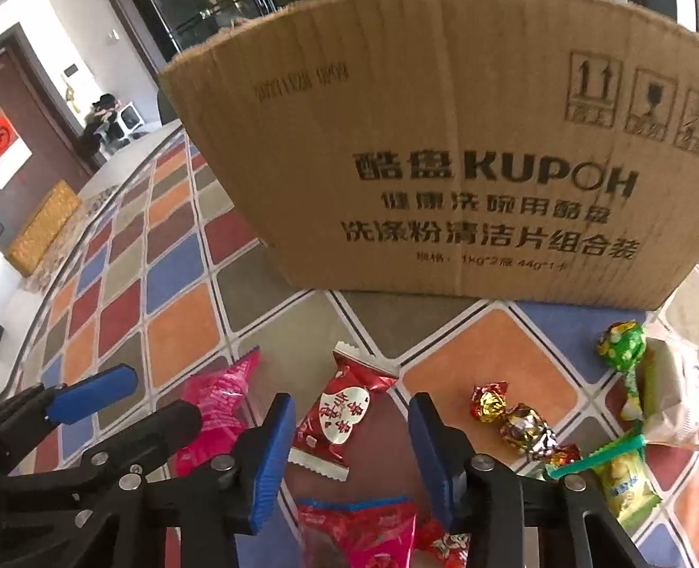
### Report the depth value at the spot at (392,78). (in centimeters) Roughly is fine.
8 cm

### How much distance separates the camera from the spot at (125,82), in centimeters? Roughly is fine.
136 cm

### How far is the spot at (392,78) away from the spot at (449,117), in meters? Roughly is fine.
0.02 m

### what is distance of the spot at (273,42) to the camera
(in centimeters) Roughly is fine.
7 cm

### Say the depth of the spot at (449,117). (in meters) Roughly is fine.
0.09 m

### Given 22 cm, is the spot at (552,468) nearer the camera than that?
yes

